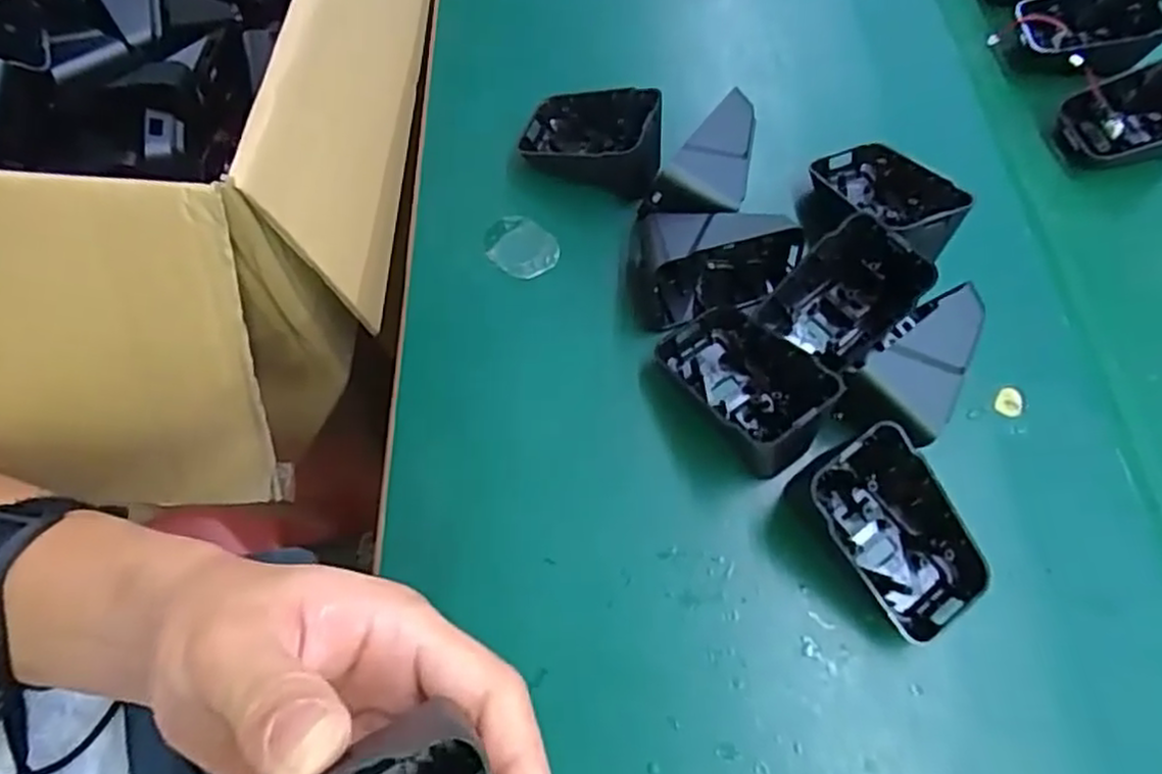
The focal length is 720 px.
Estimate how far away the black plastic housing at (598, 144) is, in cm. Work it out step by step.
Edge pixels: (517, 144), (660, 144)
Physical span: about 7.0 cm
Span in the image = 660 - 517 = 143 px
Depth = focal length * physical span / span in the image = 720 * 7.0 / 143 = 35.2 cm
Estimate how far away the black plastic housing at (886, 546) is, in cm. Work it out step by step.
Edge pixels: (830, 449), (965, 611)
Physical span: about 7.6 cm
Span in the image = sqrt((965 - 830)^2 + (611 - 449)^2) = 211 px
Depth = focal length * physical span / span in the image = 720 * 7.6 / 211 = 25.9 cm
